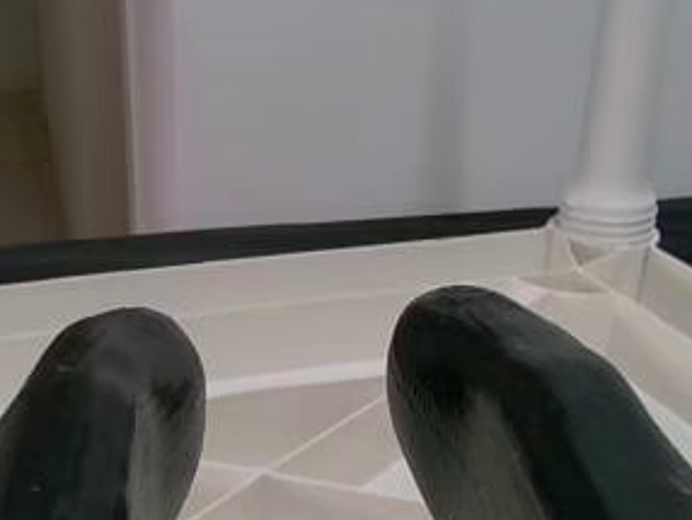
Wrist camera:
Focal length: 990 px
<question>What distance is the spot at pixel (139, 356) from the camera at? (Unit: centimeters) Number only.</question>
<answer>8.2</answer>
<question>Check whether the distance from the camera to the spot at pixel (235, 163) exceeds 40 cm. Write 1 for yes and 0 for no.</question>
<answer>1</answer>
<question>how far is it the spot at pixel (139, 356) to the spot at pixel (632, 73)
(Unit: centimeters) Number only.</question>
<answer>43.5</answer>
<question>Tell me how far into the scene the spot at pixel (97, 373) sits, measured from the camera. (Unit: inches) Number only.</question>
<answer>3.0</answer>
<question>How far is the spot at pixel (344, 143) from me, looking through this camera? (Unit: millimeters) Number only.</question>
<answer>756</answer>
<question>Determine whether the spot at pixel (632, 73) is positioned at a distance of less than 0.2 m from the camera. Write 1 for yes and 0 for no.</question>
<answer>0</answer>
